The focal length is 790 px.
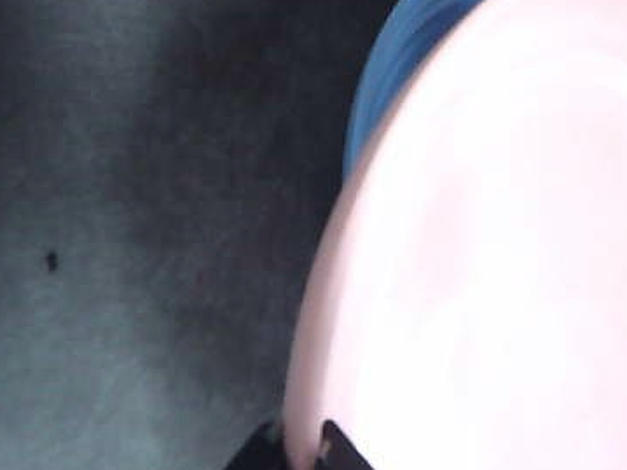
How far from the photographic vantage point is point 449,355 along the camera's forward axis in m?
0.151

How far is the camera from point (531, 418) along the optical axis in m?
0.165

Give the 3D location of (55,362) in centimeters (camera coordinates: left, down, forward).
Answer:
(7.0, 3.5, 21.3)

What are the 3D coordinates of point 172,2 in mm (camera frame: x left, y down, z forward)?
(43, -70, 242)

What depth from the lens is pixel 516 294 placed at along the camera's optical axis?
0.538 ft

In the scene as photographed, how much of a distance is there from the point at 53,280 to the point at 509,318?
0.123 metres

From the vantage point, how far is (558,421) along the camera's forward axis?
0.170m

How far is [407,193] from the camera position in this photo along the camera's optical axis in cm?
14.5

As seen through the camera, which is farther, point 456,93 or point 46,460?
point 46,460

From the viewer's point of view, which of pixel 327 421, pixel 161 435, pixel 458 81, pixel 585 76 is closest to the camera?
pixel 327 421

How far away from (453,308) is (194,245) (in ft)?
0.350

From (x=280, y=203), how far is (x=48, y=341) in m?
0.084

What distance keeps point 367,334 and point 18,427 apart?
11.7cm

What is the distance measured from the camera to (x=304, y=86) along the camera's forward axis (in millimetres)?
265

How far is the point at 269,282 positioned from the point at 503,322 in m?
0.104

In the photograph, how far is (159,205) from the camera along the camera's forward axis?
233mm

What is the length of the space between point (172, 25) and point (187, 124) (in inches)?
1.19

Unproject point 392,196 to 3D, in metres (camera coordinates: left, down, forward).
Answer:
(-0.014, -0.007, 0.142)

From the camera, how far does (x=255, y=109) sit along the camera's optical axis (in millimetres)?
254

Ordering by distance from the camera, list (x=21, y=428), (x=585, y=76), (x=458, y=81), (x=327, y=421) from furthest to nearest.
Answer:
(x=21, y=428) → (x=585, y=76) → (x=458, y=81) → (x=327, y=421)

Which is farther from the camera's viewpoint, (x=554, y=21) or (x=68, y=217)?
(x=68, y=217)

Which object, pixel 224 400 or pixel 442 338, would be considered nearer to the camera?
pixel 442 338

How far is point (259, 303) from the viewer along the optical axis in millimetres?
248
